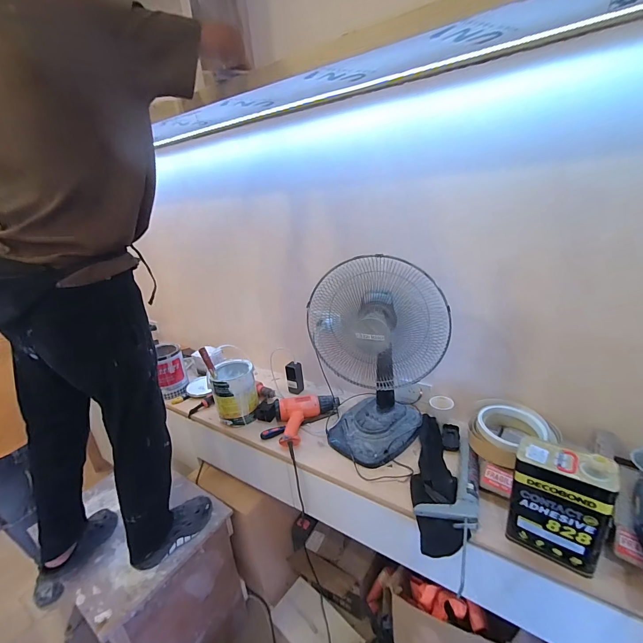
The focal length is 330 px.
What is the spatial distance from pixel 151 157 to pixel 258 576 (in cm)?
151.6

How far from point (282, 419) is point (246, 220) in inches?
31.87

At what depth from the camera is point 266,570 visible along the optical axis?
136.2cm

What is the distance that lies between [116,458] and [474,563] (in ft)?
3.114

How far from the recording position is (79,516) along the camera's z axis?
101.5 cm

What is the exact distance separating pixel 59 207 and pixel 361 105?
2.756 ft

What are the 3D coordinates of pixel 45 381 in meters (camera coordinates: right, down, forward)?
(-0.724, 0.157, 0.875)

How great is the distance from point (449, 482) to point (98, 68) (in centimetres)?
118.8

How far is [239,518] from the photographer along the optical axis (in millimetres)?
1269

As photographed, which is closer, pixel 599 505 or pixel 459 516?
pixel 599 505

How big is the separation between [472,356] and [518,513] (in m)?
0.488

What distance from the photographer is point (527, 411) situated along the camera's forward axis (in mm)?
944

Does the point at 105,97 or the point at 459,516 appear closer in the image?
the point at 105,97

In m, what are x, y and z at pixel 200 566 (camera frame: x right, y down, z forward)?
(-0.397, 0.806, 1.098)

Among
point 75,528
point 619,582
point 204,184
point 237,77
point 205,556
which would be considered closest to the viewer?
point 619,582

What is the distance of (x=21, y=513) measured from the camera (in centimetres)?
145.2

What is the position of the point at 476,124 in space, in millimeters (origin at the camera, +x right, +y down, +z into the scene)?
(428, -544, 918)

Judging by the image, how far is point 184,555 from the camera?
1056 millimetres

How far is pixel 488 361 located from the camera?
1086 mm

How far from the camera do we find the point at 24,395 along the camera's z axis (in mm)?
885

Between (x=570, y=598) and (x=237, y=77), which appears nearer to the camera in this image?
(x=570, y=598)

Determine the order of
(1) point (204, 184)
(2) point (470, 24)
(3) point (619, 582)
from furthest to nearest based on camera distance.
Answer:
1. (1) point (204, 184)
2. (3) point (619, 582)
3. (2) point (470, 24)

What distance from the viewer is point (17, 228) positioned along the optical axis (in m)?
0.674
